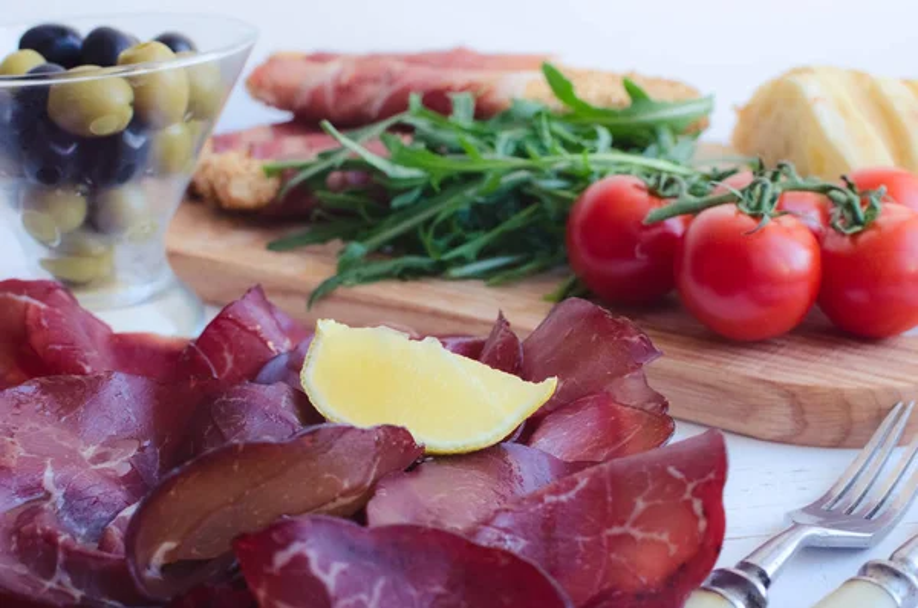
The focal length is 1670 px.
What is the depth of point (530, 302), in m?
0.56
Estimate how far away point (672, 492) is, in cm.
35.7
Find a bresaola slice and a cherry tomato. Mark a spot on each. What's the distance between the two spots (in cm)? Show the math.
Bresaola slice: pixel (254, 498), depth ≈ 35.7 cm
Cherry tomato: pixel (747, 273), depth ≈ 49.6 cm
Offset across the image ≈ 13.9 cm
Depth offset = 49.6 - 35.7 = 13.9 cm
Total distance = sqrt(offset across the image^2 + depth offset^2) = sqrt(13.9^2 + 13.9^2) = 19.7 cm
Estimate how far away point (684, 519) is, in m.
0.36
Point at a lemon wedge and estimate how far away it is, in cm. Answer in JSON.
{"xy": [413, 388], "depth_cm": 38.9}
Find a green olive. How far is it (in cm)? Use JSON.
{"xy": [92, 106], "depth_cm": 49.6}
